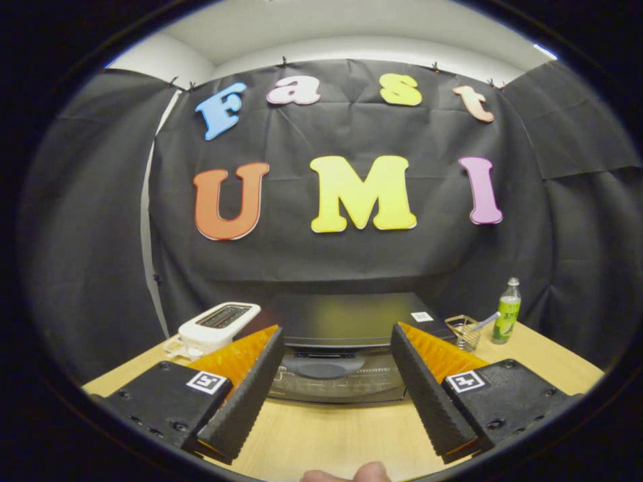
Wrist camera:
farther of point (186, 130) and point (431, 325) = Point (186, 130).
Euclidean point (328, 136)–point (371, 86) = 411 mm.
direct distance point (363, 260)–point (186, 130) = 1015 mm.
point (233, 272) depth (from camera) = 676 mm.
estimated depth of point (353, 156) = 702 mm.
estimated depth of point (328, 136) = 710 mm.
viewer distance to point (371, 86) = 700 mm.
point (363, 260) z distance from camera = 657 mm.
